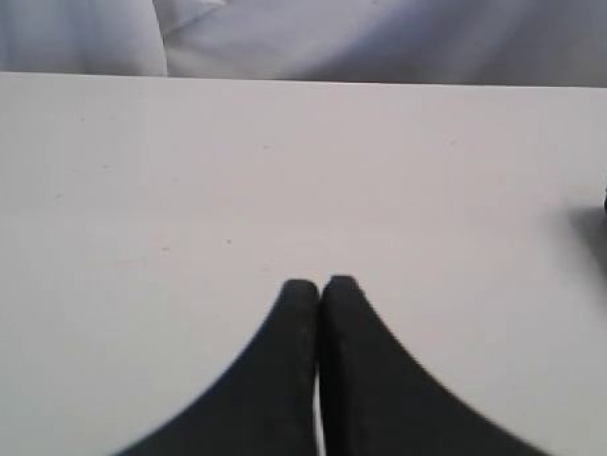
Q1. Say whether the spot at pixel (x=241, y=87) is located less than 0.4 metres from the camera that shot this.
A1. no

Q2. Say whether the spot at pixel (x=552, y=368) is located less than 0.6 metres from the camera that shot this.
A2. yes

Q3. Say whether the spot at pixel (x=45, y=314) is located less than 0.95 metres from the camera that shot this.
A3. yes

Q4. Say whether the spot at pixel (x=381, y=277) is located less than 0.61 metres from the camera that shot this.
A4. yes

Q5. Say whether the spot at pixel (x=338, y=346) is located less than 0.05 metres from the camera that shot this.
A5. no

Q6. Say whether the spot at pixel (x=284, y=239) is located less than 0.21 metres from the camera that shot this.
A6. no

